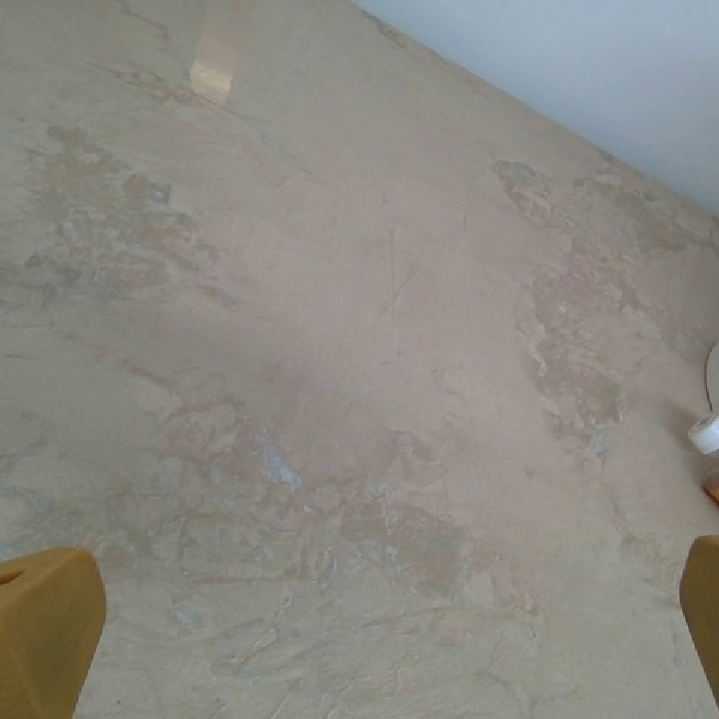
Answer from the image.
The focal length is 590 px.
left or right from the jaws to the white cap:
right
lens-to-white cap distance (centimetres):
40.1
